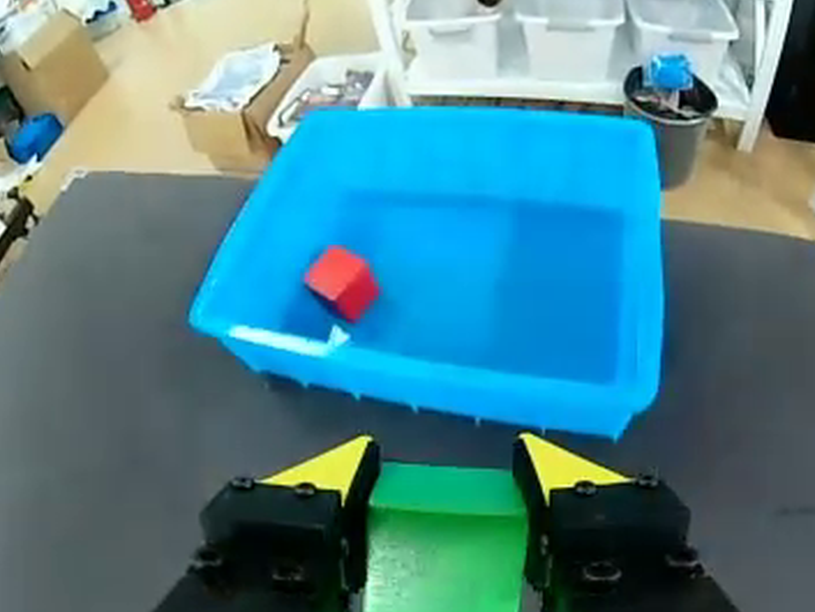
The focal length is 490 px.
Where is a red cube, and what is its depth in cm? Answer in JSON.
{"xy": [338, 280], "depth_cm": 27.1}
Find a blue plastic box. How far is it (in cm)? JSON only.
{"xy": [502, 225], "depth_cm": 31.4}
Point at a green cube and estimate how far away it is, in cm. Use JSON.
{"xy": [444, 541], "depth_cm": 8.8}
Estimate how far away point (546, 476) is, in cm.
9.2
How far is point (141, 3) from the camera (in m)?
2.729
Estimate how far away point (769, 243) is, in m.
0.282
